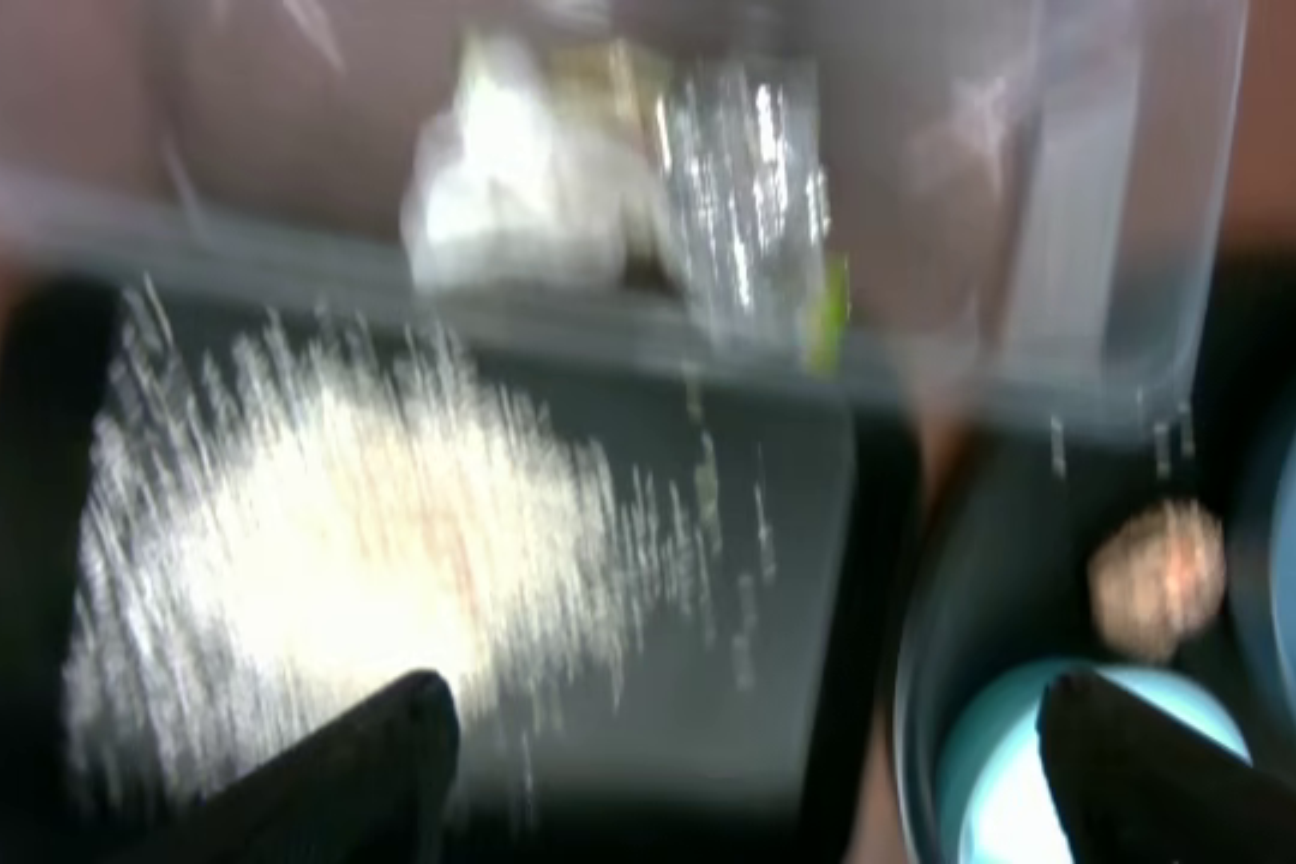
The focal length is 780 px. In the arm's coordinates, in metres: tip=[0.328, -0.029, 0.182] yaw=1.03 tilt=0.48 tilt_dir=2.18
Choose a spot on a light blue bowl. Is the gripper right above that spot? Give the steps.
Light blue bowl: pixel (992, 783)
Going straight down, the gripper lands at: (636, 517)
Gap right in the picture ≈ 0.129 m
Gap up in the picture ≈ -0.099 m
Picture right, in the arm's axes = (cos(yaw), sin(yaw)) = (cos(1.03), sin(1.03)) = (0.515, 0.857)
Picture up, in the arm's axes = (-sin(yaw), cos(yaw)) = (-0.857, 0.515)
Move = gap right × picture right + gap up × picture up = 0.129 × (0.515, 0.857) + (-0.099) × (-0.857, 0.515) = (0.151, 0.060) m
Target = tip + move = (0.328, -0.029) + (0.151, 0.060) = (0.479, 0.031) m
Distance to move = √(0.151² + 0.060²) = 0.162 m
Lined up (within 0.02 m)? 0.162 ≥ 0.02, so no
